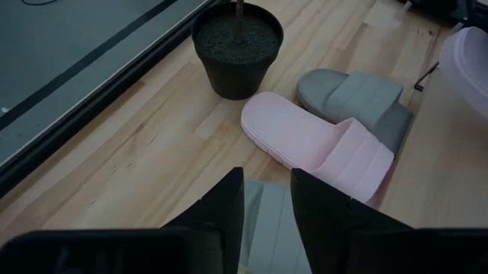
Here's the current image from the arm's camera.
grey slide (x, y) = (263, 221)
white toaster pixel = No white toaster visible
